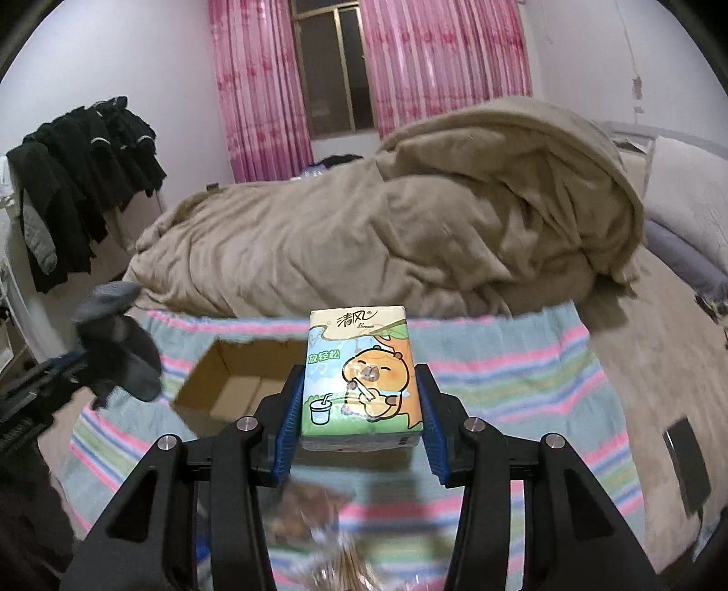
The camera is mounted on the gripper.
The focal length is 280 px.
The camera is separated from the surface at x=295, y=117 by 2.260 metres.
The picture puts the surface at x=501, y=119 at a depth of 0.282 metres.
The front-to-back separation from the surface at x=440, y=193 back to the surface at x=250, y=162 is 2.138 metres.
